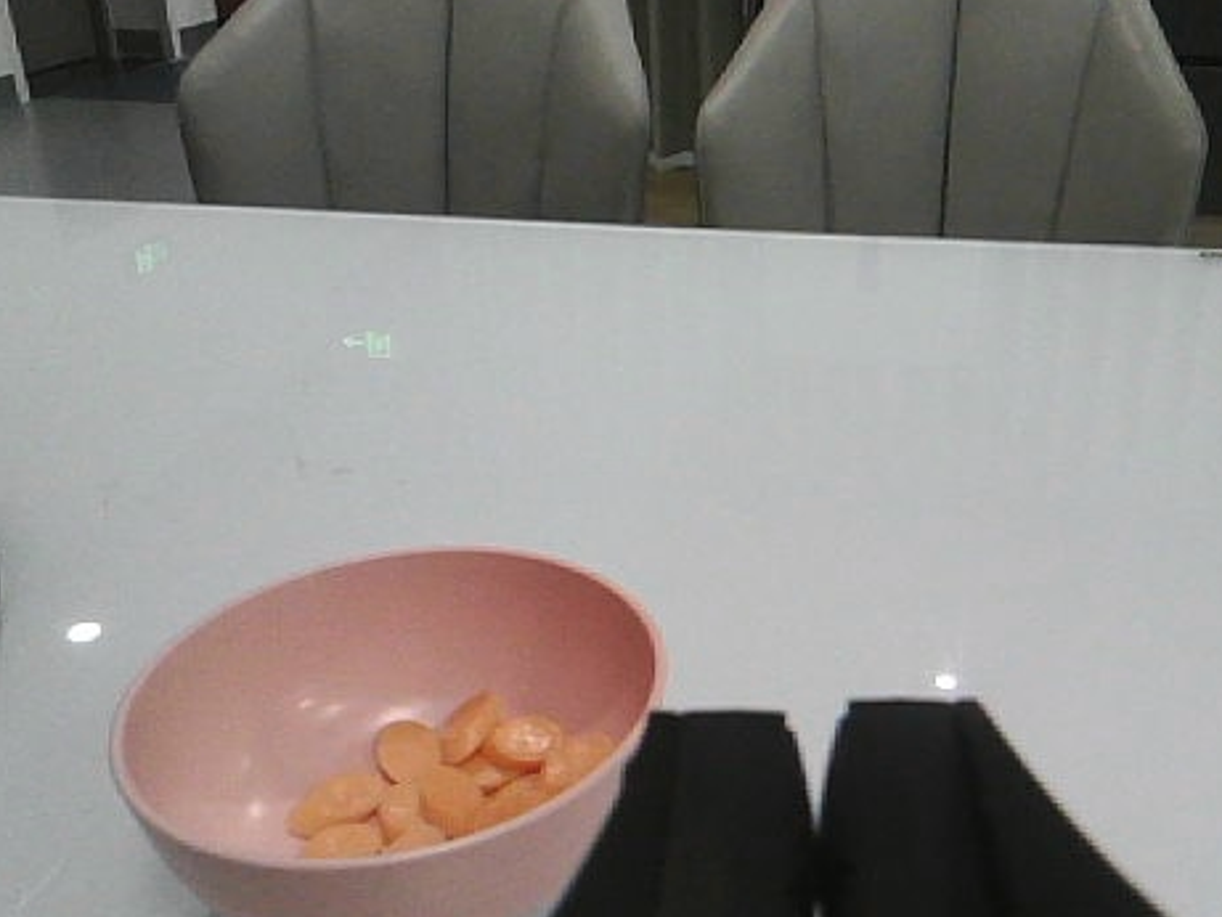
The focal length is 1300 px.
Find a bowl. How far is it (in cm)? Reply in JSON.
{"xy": [271, 695], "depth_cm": 36.9}
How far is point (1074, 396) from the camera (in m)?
0.65
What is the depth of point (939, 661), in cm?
44.5
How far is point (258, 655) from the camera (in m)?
0.37
